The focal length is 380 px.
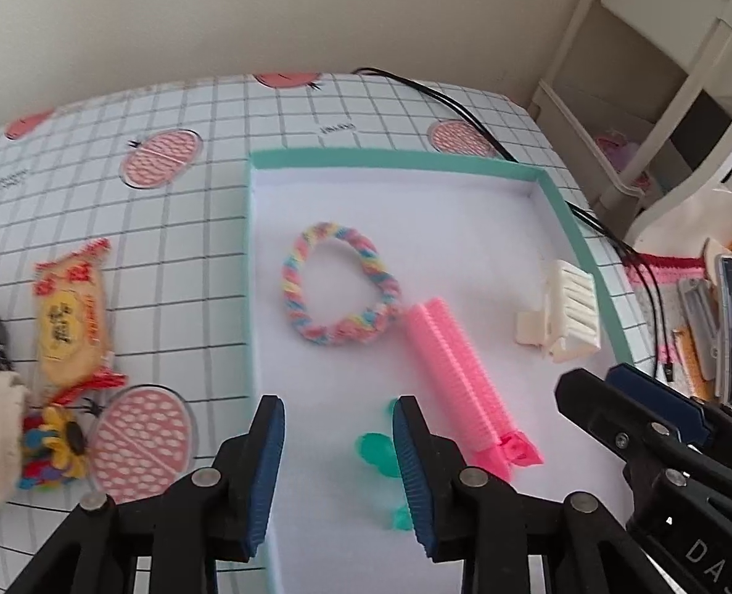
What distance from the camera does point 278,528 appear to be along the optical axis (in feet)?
0.493

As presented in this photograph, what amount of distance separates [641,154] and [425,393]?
34.6 cm

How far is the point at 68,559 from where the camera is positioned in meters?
0.043

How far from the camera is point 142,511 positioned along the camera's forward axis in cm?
6.4

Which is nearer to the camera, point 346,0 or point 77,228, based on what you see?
point 77,228

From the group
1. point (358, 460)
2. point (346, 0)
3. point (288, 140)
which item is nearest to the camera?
point (358, 460)

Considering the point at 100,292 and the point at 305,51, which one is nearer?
the point at 100,292

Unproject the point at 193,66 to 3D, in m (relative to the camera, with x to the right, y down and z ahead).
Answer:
(-0.197, -0.277, 0.355)

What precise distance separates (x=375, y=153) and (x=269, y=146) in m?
0.087

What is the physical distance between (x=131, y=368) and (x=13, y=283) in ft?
0.412

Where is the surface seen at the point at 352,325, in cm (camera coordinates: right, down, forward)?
(-0.7, 1.4, 18.8)

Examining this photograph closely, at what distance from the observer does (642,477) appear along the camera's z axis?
8.0cm

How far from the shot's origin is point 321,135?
0.942 feet

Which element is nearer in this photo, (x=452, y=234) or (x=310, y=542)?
(x=310, y=542)

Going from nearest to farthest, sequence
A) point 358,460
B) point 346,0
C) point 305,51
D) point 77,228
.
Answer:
point 358,460 < point 77,228 < point 346,0 < point 305,51

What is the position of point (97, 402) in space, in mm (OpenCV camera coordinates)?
(-143, 56, 159)

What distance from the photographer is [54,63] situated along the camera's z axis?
268mm

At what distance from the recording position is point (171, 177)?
24.1cm

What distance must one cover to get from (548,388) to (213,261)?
8.66 inches

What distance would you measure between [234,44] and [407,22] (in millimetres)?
203

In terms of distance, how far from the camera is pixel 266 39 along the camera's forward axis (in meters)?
0.351

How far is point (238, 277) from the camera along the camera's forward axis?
21.2 cm

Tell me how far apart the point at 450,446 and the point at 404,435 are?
0.051 feet
